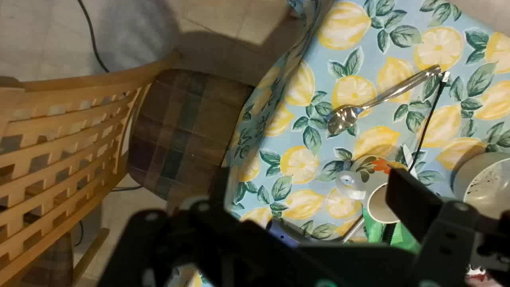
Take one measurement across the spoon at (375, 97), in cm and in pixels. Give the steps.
Actual size ≈ 18.0 cm
Endpoints: (327, 127), (422, 70)
Apparent size = √((422 - 327)² + (127 - 70)²) = 111 px
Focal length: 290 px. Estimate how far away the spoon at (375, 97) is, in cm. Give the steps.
Depth = focal length × actual size / apparent size = 290 × 18.0 / 111 = 47.0 cm
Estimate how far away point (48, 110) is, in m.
0.441
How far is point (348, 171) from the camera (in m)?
0.537
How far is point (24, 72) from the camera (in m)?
1.159
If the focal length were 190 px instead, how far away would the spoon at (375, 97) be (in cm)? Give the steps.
Depth = focal length × actual size / apparent size = 190 × 18.0 / 111 = 30.8 cm
